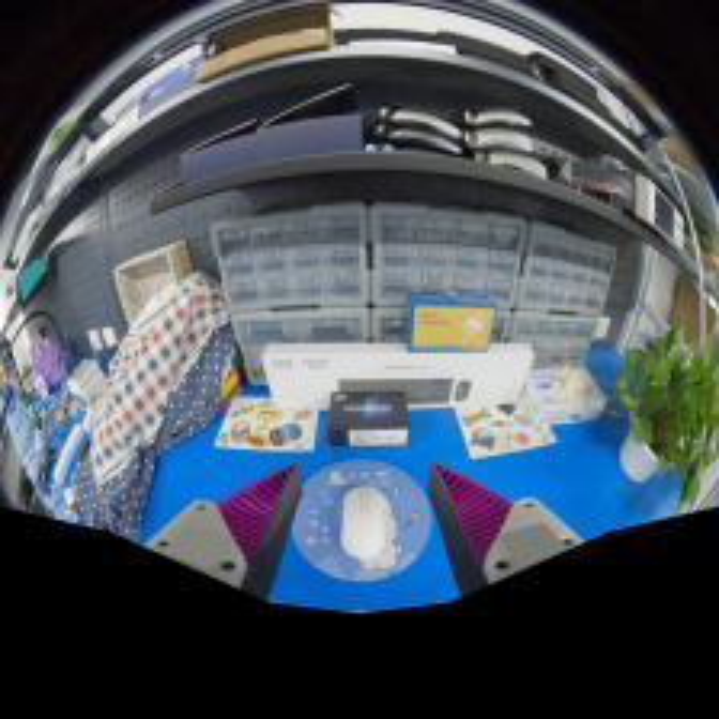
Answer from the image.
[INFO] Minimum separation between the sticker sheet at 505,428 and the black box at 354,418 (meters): 0.114 m
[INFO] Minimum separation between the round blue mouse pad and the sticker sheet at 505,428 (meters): 0.124 m
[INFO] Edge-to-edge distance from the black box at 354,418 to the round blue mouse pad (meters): 0.029 m
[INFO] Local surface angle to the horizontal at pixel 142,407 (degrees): 77°
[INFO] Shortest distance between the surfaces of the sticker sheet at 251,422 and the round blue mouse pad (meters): 0.062 m
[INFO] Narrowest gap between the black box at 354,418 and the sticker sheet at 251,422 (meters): 0.036 m
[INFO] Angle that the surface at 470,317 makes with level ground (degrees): 88°
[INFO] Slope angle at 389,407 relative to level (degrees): 2°
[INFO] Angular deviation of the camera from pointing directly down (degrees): 54°
